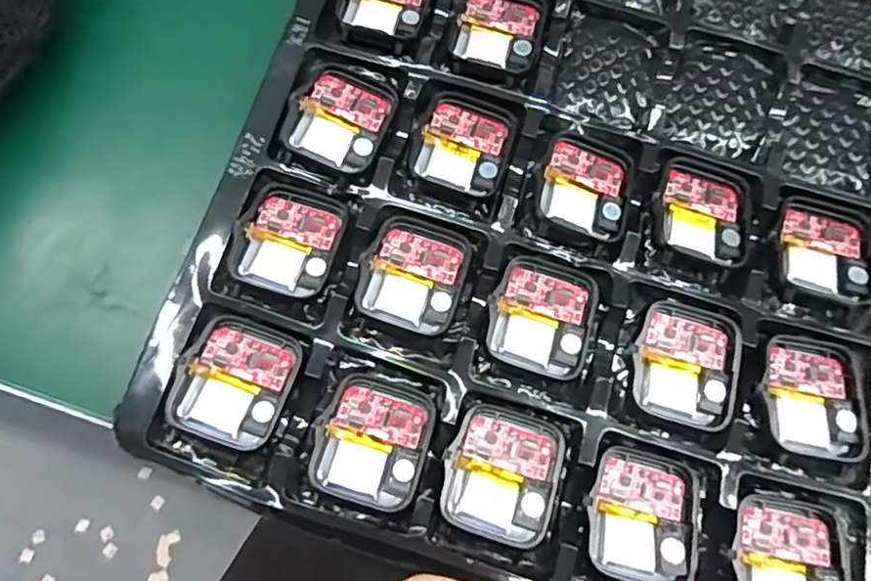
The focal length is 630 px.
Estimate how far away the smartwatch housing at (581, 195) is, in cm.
24.7
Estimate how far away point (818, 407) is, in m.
0.226
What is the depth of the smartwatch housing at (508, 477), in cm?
21.6
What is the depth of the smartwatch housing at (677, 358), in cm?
23.1
